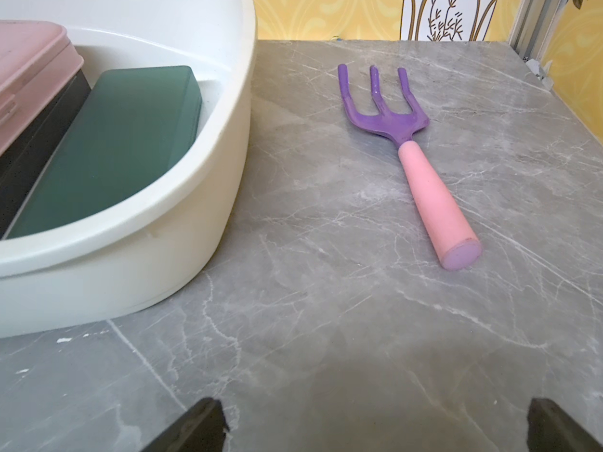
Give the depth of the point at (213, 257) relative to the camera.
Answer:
roughly 0.214 m
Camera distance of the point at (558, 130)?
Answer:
roughly 0.270 m
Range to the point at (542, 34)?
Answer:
roughly 0.388 m
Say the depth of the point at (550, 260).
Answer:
roughly 0.187 m
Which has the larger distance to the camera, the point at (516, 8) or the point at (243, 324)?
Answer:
the point at (516, 8)
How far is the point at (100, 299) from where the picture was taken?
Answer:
roughly 0.163 m
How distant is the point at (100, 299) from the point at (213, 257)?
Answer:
roughly 0.062 m
